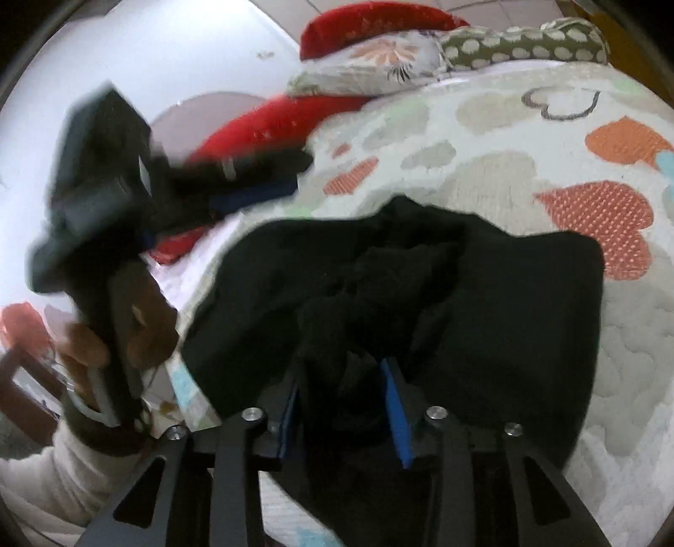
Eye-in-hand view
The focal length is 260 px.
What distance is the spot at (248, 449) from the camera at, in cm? 6.1 cm.
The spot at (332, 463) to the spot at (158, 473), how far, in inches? I get 3.2 in.
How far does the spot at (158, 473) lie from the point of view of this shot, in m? Somewhere near 0.048 m.
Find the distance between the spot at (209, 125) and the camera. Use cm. Looks like 123.4 cm.
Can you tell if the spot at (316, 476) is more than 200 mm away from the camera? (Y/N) N
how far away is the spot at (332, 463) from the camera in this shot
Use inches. The depth is 4.2 in.
